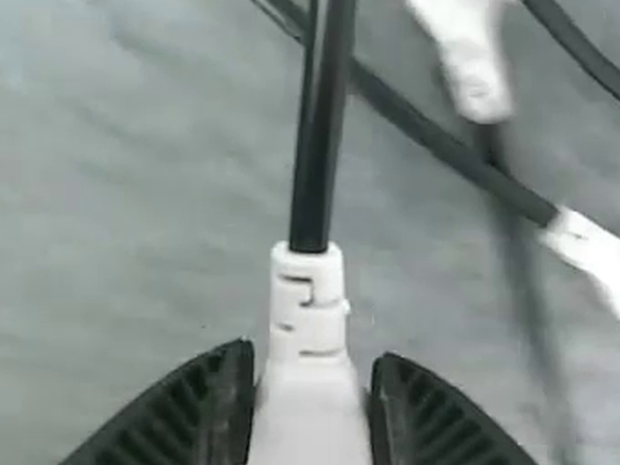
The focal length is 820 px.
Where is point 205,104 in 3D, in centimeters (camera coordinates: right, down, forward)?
(-2.2, -2.7, 17.3)

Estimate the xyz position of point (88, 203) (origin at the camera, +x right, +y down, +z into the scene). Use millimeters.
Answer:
(-47, -6, 177)

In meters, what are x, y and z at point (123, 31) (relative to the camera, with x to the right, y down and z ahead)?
(-0.037, -0.040, 0.167)

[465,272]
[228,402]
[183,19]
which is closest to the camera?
[228,402]

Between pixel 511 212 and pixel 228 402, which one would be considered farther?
pixel 511 212

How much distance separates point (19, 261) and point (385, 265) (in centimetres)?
7.9

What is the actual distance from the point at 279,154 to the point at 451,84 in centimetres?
4.0

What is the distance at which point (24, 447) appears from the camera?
0.19 metres

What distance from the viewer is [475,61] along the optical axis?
174 millimetres

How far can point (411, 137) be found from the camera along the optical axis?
17.7 cm

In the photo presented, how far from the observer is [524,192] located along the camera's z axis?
0.602 feet

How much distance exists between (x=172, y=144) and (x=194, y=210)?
0.049 feet

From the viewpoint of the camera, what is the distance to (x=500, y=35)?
0.17 metres

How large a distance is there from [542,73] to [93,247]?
0.340ft

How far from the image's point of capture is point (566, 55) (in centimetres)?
17.5

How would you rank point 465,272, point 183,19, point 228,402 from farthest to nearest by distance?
point 465,272, point 183,19, point 228,402

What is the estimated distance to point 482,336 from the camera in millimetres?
193

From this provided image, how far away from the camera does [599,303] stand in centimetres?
19.4

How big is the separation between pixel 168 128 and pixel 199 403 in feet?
0.26

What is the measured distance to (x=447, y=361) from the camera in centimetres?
19.4

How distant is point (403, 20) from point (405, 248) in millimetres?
50

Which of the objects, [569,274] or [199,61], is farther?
[569,274]
